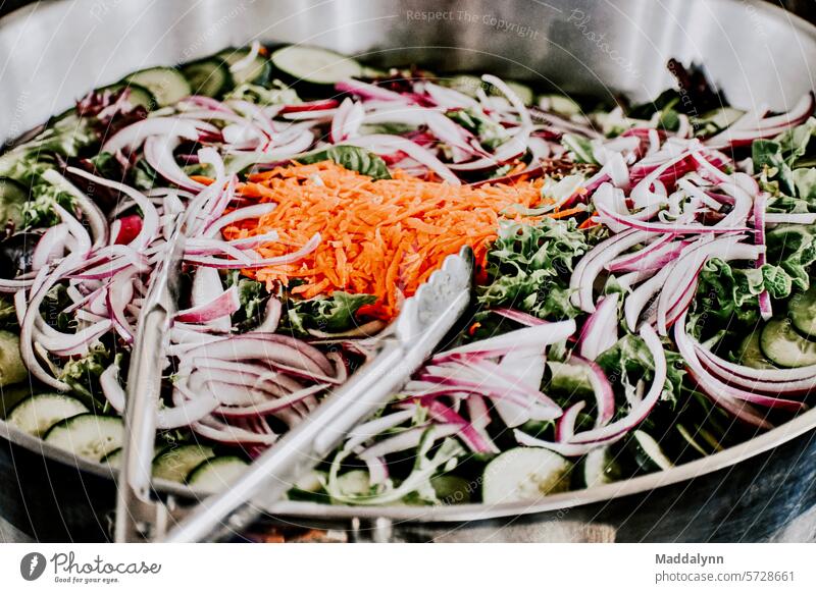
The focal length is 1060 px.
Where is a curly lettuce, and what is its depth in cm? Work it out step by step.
Location: (533, 267)
Edges: (495, 307), (571, 220)
Size in pixels = √((571 - 495)² + (307 - 220)²) = 116 px
Real size ≈ 5.5 cm
Distance = focal length · real size / size in pixels = 1060 · 5.5 / 116 = 50.3 cm
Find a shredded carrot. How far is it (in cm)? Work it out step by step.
Location: (374, 228)
Edges: (224, 234), (579, 210)
Size in pixels = √((579 - 224)² + (234 - 210)²) = 356 px
Real size ≈ 17.1 cm
Distance = focal length · real size / size in pixels = 1060 · 17.1 / 356 = 50.9 cm
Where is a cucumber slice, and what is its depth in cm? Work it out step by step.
Location: (524, 476)
Edges: (482, 484), (571, 466)
Size in pixels = √((571 - 482)² + (484 - 466)²) = 91 px
Real size ≈ 4.2 cm
Distance = focal length · real size / size in pixels = 1060 · 4.2 / 91 = 48.9 cm
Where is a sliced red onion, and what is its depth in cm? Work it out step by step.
Location: (268, 352)
Edges: (190, 351), (327, 359)
Size in pixels = √((327 - 190)² + (359 - 351)²) = 137 px
Real size ≈ 6.6 cm
Distance = focal length · real size / size in pixels = 1060 · 6.6 / 137 = 51.1 cm
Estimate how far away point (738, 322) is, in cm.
51.1
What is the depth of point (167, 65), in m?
0.57
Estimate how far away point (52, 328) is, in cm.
51.7
